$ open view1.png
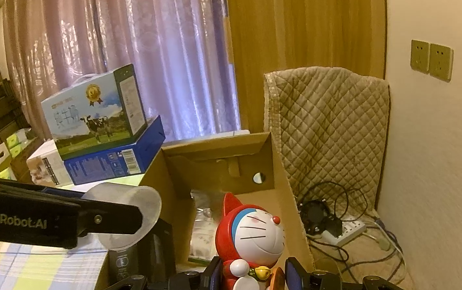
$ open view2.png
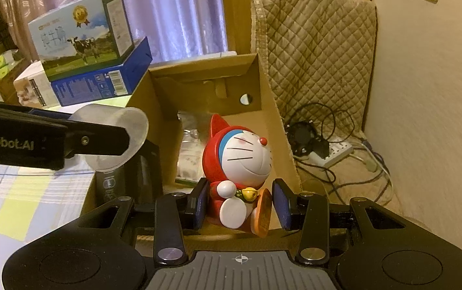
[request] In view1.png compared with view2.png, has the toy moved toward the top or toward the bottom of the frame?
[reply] toward the bottom
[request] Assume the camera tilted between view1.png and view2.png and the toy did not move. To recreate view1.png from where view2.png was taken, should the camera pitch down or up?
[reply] up
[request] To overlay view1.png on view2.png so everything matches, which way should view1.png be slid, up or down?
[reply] up
